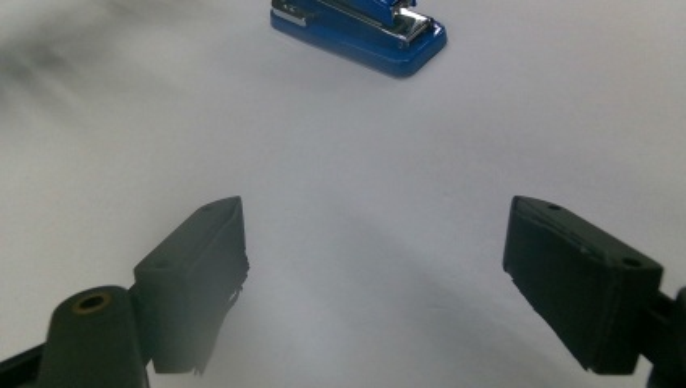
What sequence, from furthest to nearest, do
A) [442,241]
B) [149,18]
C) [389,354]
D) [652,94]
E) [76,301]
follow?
[149,18]
[652,94]
[442,241]
[389,354]
[76,301]

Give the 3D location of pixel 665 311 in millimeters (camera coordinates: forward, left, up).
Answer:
(65, -60, -22)

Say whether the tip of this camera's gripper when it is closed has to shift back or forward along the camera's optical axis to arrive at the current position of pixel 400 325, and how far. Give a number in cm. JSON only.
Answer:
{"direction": "forward", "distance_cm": 2.4}

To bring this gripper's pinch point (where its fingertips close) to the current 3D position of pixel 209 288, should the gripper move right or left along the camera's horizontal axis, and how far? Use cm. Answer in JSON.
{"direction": "left", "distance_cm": 3.7}

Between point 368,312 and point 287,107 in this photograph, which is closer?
point 368,312

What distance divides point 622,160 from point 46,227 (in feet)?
0.974

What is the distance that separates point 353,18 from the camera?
0.729ft

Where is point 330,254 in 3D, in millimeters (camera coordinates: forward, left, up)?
(158, 5, -27)

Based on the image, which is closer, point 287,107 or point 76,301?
point 76,301

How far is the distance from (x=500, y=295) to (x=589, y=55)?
6.13 inches

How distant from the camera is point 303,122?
207mm

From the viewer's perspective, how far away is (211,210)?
87 mm

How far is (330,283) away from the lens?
15.0 cm

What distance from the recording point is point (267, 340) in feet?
0.465

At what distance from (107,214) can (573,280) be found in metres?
0.214

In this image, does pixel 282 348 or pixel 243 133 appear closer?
pixel 282 348

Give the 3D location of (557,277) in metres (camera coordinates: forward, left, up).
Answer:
(0.078, -0.048, -0.019)

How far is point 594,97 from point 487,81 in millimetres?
54

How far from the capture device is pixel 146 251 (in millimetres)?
175

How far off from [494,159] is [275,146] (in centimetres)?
11.6

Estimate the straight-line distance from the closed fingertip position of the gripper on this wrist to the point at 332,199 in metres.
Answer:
0.063

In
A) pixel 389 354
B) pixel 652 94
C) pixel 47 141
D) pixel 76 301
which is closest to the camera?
pixel 76 301

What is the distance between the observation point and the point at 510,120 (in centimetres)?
18.2

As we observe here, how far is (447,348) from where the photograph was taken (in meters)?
0.129

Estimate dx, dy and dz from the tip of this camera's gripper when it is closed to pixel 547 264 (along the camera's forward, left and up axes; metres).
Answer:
(-0.032, -0.038, -0.010)

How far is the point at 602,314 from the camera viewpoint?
0.067 m

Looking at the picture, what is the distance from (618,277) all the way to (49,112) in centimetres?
33.5
